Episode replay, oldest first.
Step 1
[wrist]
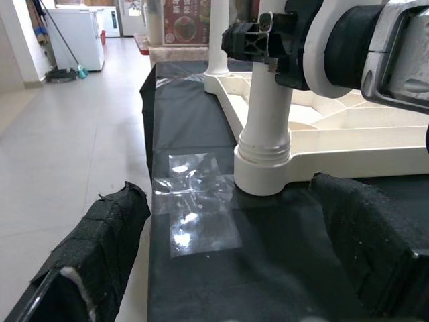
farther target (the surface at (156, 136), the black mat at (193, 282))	the surface at (156, 136)
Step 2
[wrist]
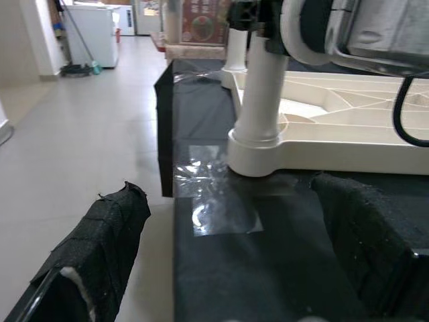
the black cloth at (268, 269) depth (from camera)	18.9 cm
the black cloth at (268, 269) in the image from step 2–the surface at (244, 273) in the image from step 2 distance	1.7 cm
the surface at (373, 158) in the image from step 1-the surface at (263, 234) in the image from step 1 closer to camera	the surface at (263, 234) in the image from step 1
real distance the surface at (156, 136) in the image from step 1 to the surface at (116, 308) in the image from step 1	31.0 cm
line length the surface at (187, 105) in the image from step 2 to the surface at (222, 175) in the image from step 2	20.0 cm
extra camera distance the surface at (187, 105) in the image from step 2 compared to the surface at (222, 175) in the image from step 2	16.3 cm
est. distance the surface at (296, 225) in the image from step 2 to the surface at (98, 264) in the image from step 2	18.9 cm
